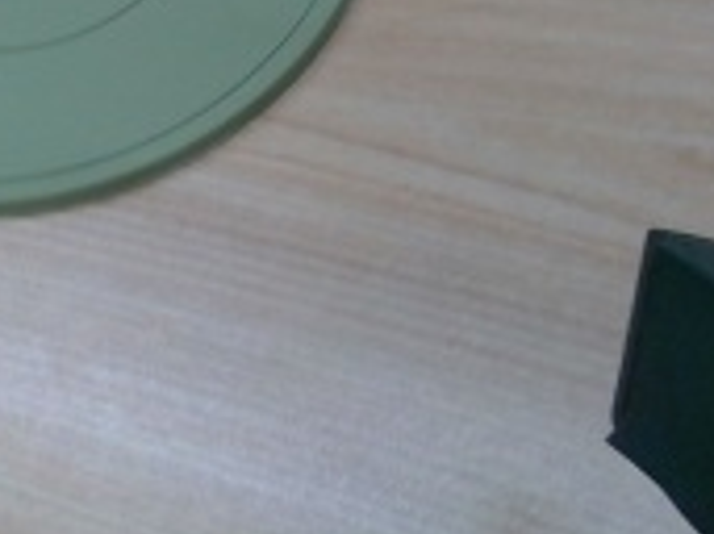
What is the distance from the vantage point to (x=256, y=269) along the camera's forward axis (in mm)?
174

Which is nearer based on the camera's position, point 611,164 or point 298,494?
point 298,494

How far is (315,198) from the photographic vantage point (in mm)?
180

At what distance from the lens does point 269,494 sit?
0.515 ft

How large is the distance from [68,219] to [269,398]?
56mm

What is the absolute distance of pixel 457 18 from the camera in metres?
0.196

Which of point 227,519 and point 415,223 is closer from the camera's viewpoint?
point 227,519

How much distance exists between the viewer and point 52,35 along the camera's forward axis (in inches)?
7.78

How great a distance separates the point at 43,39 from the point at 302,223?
0.254 feet

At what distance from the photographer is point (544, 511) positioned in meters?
0.157

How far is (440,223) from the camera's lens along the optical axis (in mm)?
177

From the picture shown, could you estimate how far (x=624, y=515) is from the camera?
0.513 ft

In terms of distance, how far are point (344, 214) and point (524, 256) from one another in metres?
0.033

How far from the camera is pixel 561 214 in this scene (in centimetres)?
17.7

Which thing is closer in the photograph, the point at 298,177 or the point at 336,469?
the point at 336,469

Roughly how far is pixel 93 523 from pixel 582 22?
0.448 feet

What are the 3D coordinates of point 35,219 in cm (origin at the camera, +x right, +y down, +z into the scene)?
(-6.6, -1.0, 17.9)

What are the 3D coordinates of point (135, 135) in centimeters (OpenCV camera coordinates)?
(-4.6, -2.8, 18.5)

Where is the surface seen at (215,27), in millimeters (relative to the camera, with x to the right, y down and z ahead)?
(-31, -53, 196)
